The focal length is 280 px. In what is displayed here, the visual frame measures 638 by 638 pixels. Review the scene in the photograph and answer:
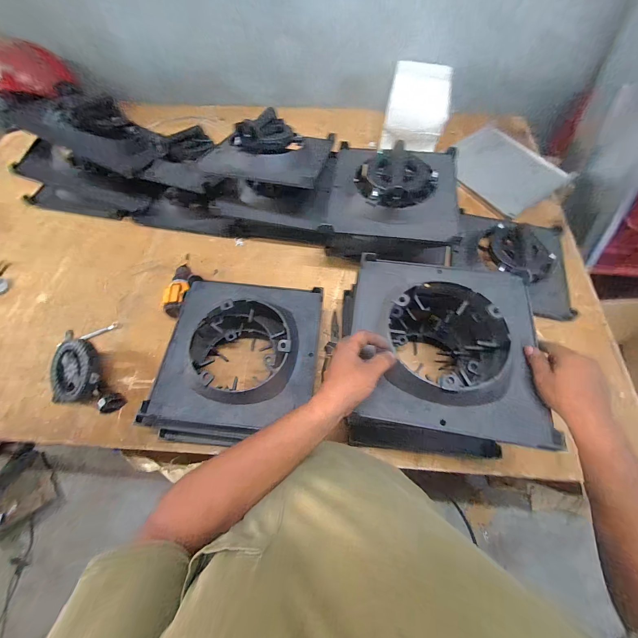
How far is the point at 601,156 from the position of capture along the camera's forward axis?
2.685 feet

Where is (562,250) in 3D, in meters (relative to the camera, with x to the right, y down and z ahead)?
(0.662, -0.185, 0.756)

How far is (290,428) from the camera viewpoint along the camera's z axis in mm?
333

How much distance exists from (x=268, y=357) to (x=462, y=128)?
3.627ft

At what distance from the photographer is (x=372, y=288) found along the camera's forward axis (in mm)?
551

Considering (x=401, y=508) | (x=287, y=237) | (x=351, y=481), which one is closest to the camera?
(x=401, y=508)

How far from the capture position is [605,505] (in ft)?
1.078

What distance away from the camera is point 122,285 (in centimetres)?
72.5

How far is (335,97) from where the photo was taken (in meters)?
1.088

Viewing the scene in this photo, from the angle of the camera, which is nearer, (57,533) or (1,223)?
(1,223)

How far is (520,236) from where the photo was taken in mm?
699

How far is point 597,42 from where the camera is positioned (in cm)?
79.5

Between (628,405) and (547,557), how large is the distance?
844 millimetres

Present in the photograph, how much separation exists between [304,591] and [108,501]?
161.9 centimetres

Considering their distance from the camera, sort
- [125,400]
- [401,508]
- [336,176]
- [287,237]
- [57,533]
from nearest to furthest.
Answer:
[401,508] < [125,400] < [336,176] < [287,237] < [57,533]

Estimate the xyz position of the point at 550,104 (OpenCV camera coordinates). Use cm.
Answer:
(78.1, -72.4, 93.9)

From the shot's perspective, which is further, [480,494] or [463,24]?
[480,494]

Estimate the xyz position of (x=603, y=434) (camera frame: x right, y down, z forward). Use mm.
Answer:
(345, 141, 338)

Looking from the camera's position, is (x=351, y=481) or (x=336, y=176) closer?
(x=351, y=481)

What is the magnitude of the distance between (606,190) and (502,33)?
22.57 inches

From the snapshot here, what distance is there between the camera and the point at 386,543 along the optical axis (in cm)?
22.5

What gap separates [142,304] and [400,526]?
2.409 feet

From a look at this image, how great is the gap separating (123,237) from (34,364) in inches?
15.25
